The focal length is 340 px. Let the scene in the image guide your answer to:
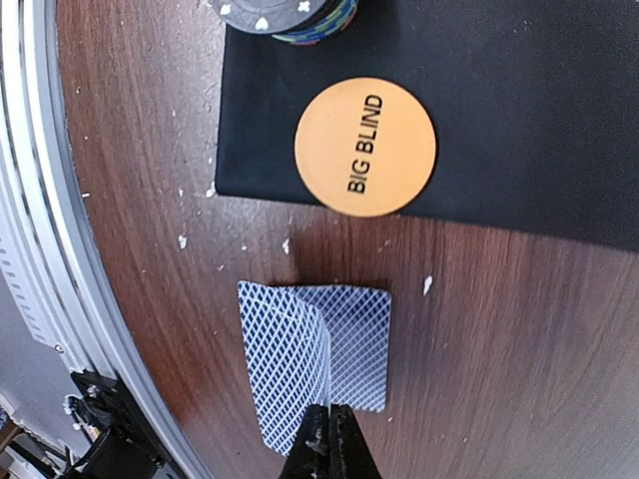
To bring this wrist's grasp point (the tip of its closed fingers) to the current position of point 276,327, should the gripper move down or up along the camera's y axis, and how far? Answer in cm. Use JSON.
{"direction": "up", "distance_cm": 2.5}

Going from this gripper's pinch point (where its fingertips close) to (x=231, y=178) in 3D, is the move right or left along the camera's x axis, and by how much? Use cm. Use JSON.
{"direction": "left", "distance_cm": 3.7}

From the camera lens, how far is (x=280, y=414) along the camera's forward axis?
0.398 ft

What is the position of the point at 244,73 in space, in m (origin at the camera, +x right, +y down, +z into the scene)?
(-0.030, -0.060, 0.113)

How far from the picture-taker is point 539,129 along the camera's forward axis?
10.6cm

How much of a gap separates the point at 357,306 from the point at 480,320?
0.061 meters

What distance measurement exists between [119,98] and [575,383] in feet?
0.979

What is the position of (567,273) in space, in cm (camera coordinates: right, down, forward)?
(11.4, 1.7, 13.0)

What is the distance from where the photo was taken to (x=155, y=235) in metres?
0.159

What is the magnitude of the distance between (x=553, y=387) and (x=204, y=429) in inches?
10.04

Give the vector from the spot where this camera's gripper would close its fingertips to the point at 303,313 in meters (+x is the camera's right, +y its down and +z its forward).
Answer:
(-0.008, -0.030, 0.014)

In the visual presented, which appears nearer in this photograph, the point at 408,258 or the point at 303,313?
the point at 303,313

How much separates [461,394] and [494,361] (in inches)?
1.17

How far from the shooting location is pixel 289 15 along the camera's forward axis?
78 mm

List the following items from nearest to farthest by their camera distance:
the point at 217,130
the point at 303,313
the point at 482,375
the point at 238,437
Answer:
the point at 303,313 < the point at 217,130 < the point at 482,375 < the point at 238,437

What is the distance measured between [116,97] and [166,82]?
3.1 cm

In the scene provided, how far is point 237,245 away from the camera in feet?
0.502

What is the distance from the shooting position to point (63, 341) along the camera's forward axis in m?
0.220

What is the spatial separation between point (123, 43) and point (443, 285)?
18.5 centimetres

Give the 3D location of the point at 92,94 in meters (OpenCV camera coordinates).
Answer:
(-0.116, -0.072, 0.132)

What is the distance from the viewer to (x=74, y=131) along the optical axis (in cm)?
14.2

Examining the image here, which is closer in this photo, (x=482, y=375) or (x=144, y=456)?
(x=482, y=375)

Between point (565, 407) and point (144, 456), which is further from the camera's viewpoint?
point (144, 456)

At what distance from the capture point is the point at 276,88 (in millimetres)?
115

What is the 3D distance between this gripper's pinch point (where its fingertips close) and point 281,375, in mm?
29

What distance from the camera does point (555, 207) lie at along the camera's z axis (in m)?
0.115

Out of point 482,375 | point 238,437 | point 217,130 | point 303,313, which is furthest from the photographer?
point 238,437
